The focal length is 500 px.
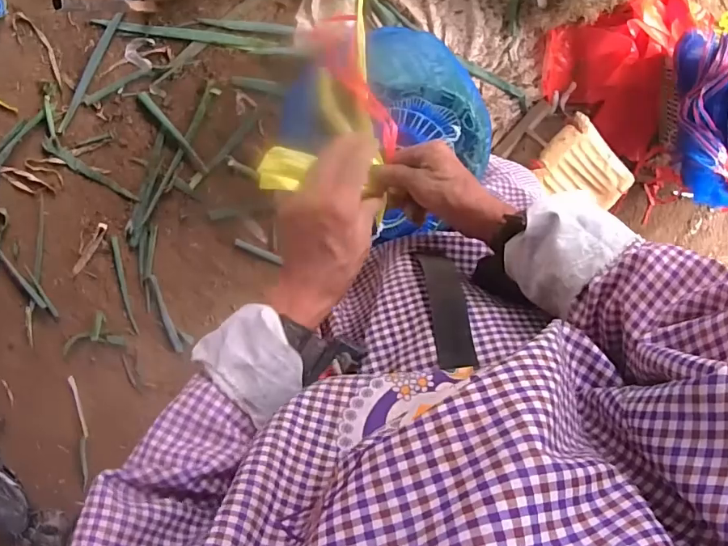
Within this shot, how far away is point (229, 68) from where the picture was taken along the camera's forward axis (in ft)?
3.867

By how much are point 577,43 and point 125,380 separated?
1.841 meters

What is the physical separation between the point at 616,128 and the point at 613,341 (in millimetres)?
1216

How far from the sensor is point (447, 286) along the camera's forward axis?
1.426 ft

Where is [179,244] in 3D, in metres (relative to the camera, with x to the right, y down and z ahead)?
(-0.551, -0.076, 1.422)

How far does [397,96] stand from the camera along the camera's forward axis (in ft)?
1.789

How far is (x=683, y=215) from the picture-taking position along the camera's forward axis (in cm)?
150.5

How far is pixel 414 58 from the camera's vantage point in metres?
0.573

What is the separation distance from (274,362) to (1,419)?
92.55 inches

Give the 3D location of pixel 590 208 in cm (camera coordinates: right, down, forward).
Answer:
(18.8, -4.9, 38.0)

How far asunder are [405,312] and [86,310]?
1466mm

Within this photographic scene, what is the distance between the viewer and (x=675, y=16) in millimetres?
1101

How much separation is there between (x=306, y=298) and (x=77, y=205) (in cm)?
127.8

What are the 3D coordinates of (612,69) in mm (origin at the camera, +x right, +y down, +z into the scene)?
(681, -531, 1145)

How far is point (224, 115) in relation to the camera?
123.7cm

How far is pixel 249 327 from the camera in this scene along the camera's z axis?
1.275ft

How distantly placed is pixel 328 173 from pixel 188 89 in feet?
3.237

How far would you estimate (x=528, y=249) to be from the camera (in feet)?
1.319
